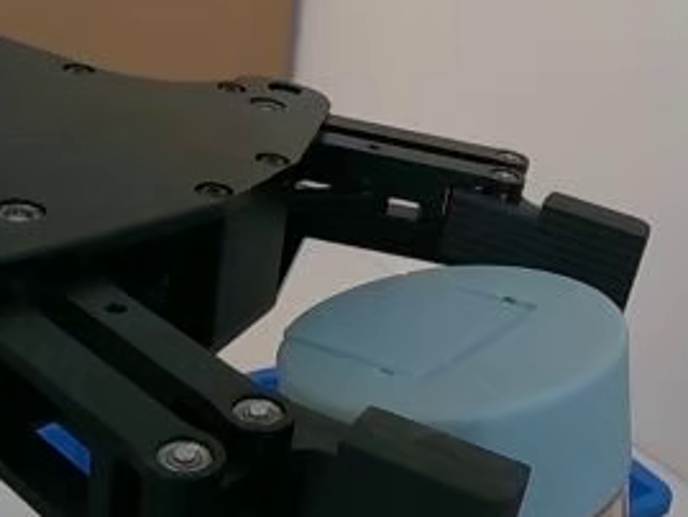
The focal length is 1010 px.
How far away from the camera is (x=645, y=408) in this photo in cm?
59.9

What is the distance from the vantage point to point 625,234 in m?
0.172

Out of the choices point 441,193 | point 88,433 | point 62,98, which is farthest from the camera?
point 441,193

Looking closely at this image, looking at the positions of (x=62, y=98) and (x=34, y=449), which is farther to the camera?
(x=62, y=98)

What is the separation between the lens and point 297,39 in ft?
2.884

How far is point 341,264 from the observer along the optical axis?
2.638ft

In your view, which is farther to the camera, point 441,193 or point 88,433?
point 441,193

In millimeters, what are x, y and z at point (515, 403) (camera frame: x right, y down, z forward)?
(19, 16, 112)

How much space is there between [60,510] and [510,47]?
591 mm

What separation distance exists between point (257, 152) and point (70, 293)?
4.3cm

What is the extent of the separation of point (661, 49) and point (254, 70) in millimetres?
406

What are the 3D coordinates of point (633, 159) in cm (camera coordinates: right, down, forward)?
(17.1, -5.8, 58.3)

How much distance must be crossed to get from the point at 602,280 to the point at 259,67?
2.386 ft

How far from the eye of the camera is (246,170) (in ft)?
0.467

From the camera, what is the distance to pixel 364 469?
0.098m

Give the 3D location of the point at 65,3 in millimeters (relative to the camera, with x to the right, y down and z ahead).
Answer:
(-204, -188, 772)

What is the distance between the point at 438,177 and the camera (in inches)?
6.78

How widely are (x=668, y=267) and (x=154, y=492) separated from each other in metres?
0.517

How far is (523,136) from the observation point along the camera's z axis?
0.661 metres

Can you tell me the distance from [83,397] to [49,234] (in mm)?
23

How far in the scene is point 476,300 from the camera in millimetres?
133

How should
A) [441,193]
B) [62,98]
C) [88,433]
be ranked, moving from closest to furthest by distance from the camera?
1. [88,433]
2. [62,98]
3. [441,193]
